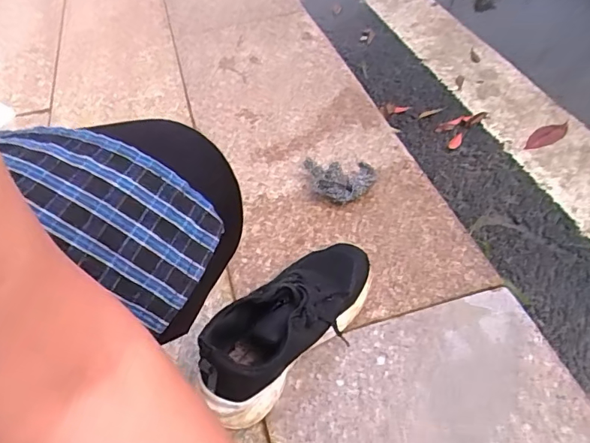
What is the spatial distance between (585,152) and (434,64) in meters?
0.357

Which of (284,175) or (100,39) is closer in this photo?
(284,175)

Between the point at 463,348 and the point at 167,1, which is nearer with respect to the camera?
the point at 463,348

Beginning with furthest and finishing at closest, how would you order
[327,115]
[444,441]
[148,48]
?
[148,48] > [327,115] > [444,441]

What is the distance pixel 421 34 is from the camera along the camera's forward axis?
1.104 m

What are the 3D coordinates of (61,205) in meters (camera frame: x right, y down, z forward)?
(-0.122, -0.008, 0.252)

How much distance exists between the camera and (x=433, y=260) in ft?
1.991

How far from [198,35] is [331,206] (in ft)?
2.169

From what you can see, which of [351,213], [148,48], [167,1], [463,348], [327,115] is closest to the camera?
[463,348]

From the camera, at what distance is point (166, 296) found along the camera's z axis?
10.55 inches

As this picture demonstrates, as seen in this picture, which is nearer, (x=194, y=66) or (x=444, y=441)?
(x=444, y=441)

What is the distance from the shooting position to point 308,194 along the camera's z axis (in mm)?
704

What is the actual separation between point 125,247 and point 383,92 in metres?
0.802

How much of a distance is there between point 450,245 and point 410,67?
53.1 centimetres

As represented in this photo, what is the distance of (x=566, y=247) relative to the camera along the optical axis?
67.5cm

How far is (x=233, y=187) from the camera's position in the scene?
33.3 cm

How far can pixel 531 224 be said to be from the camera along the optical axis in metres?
0.709

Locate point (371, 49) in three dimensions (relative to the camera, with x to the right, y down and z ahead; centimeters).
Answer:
(17.4, -39.1, 109.9)

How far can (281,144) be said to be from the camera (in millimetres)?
797

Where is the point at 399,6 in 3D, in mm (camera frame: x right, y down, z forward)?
(258, -529, 1191)

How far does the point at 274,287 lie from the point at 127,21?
98.9cm

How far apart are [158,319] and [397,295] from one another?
36.5cm

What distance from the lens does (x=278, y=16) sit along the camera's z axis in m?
1.141
